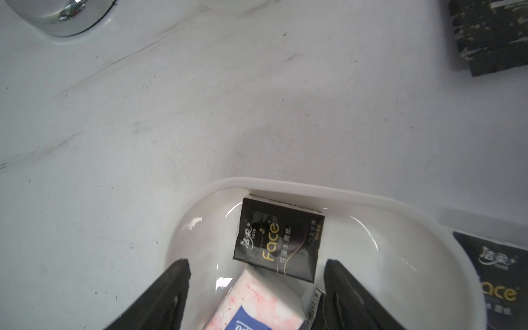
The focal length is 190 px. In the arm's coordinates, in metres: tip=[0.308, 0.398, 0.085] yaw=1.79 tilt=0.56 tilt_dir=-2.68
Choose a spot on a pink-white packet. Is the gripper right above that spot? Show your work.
Pink-white packet: pixel (256, 306)
Where the gripper would land: (266, 245)
Error right in the picture: about -0.006 m
Error up in the picture: about -0.040 m
Picture right, in the arm's axes = (cos(yaw), sin(yaw)) = (cos(1.79), sin(1.79)) = (-0.217, 0.976)
Picture up, in the arm's axes = (-sin(yaw), cos(yaw)) = (-0.976, -0.217)
Move = error right * picture right + error up * picture up = -0.006 * (-0.217, 0.976) + (-0.040) * (-0.976, -0.217) = (0.040, 0.003) m
Goal = tip + move = (0.308, 0.398) + (0.040, 0.003) = (0.348, 0.401) m
Length of the move = sqrt(0.040^2 + 0.003^2) = 0.040 m
Lined up (within 0.02 m)? 0.040 >= 0.02, so no
